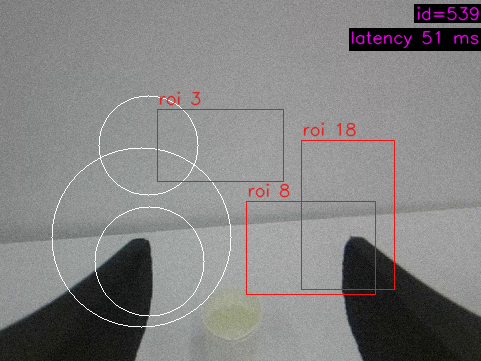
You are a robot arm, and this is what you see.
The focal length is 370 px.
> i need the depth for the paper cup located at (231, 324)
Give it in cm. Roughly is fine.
roughly 41 cm
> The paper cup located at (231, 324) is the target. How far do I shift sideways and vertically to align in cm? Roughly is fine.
1 cm left, 23 cm down
